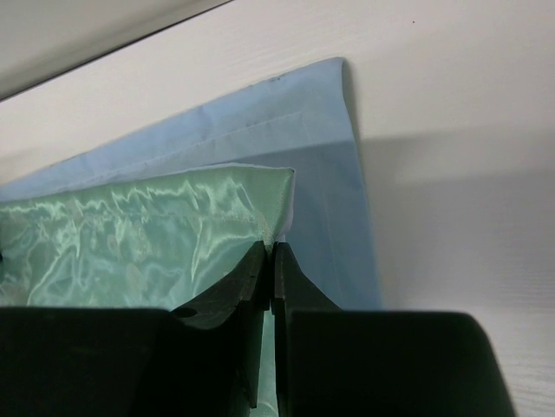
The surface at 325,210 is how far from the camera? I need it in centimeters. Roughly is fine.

Its depth is about 24 centimeters.

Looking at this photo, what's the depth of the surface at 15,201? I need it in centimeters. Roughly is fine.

The depth is 40 centimeters.

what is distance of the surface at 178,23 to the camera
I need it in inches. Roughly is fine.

The surface at 178,23 sits about 11 inches away.

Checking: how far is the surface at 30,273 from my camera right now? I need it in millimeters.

Approximately 382 millimeters.

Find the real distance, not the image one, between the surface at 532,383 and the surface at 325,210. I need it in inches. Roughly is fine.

It comes to 6 inches.

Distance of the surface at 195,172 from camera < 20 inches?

yes

